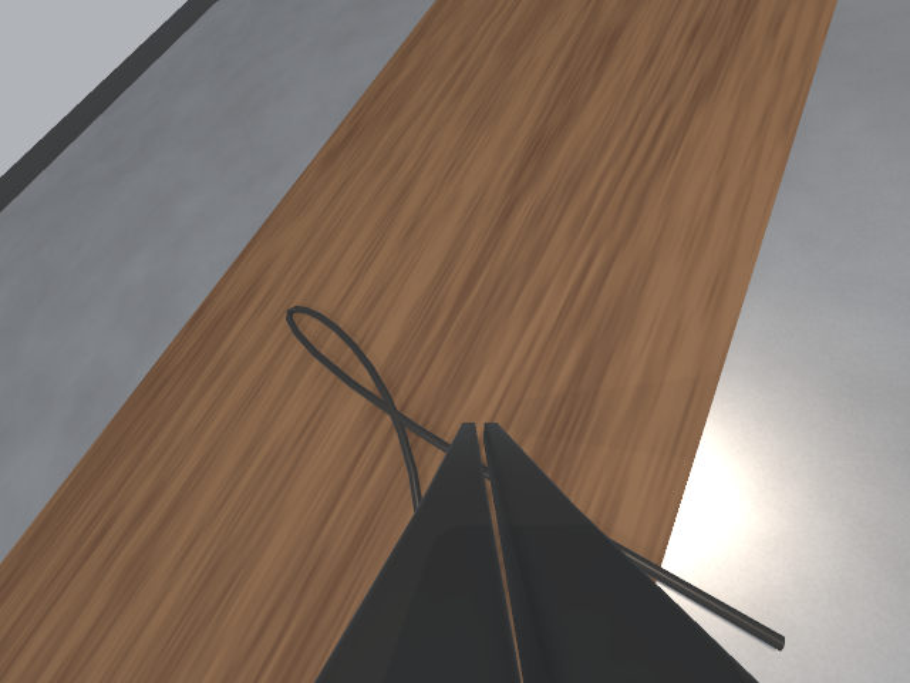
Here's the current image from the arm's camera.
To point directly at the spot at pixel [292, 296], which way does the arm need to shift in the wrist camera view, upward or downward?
up

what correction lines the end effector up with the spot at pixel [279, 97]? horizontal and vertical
left: 14.6 centimetres and up: 18.1 centimetres

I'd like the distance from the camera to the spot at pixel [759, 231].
13.7 centimetres

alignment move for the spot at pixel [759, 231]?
right: 9.9 centimetres and up: 6.4 centimetres

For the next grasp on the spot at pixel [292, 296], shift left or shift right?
left

